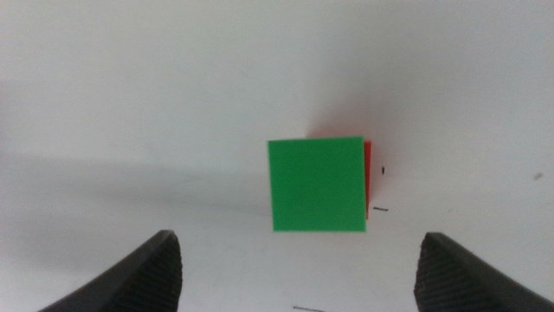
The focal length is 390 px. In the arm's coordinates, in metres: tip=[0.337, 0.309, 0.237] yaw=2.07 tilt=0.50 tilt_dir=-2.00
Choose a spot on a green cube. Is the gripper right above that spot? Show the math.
Green cube: at (318, 185)
Going straight down, the gripper lands at: (346, 220)
Offset right in the image ≈ -0.015 m
Offset up in the image ≈ 0.018 m
Image right, in the arm's axes = (cos(yaw), sin(yaw)) = (cos(2.07), sin(2.07)) = (-0.479, 0.878)
Image up, in the arm's axes = (-sin(yaw), cos(yaw)) = (-0.878, -0.479)
Move = offset right * image right + offset up * image up = -0.015 * (-0.479, 0.878) + 0.018 * (-0.878, -0.479) = (-0.009, -0.022) m
Goal = tip + move = (0.337, 0.309) + (-0.009, -0.022) = (0.328, 0.287) m
Length of the move = sqrt((-0.009)^2 + (-0.022)^2) = 0.024 m
Lined up (within 0.02 m)? 0.024 >= 0.02, so no
